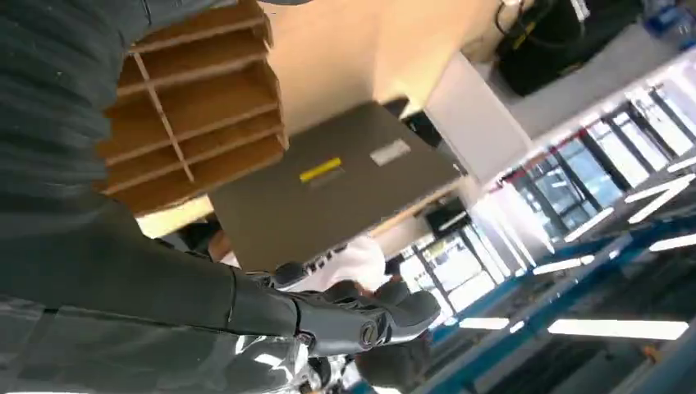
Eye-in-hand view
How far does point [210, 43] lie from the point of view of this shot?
Approximately 28.3 centimetres
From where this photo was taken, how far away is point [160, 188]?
Approximately 33.4 centimetres
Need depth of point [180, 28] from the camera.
Approximately 25.2 centimetres
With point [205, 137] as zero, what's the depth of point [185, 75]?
Approximately -5.3 centimetres
